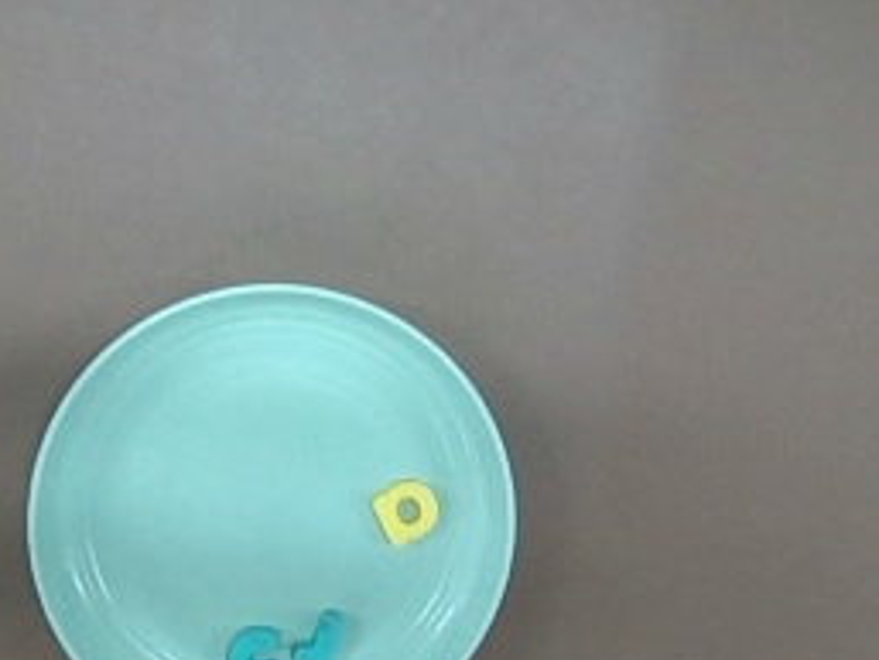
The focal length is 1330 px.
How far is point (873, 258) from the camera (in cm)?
57.4
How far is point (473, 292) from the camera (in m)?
0.564
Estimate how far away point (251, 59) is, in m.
0.550
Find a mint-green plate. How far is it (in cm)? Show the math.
Position in the image: (217, 459)
Opposite edges: (29, 521), (514, 521)
Size in pixels = 514 − 29 = 485 px
True size ≈ 19.9 cm
Distance from the camera = focal length × true size ÷ size in pixels = 1330 × 19.9 ÷ 485 = 54.6 cm
